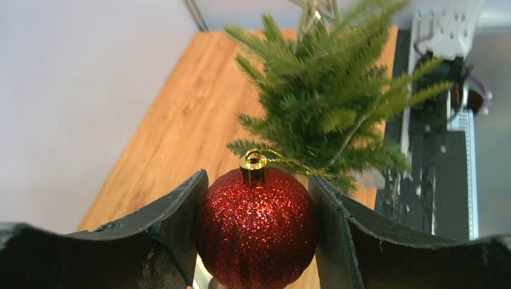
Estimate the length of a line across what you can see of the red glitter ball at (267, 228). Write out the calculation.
Physical size ≈ 5.1 cm
Edges: (196, 228), (317, 228)
Size in pixels = 317 − 196 = 121 px
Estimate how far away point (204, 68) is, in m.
0.873
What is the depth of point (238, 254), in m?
0.098
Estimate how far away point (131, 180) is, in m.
0.715
